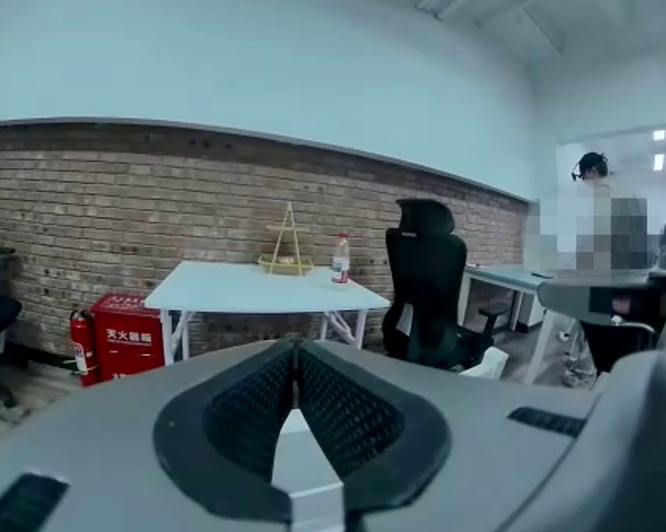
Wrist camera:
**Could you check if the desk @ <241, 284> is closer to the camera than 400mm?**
no

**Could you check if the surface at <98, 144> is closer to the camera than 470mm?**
no

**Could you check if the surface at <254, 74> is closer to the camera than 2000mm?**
yes

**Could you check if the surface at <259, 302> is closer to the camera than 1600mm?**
yes

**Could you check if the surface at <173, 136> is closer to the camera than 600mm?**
no

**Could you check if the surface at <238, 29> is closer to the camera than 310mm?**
no

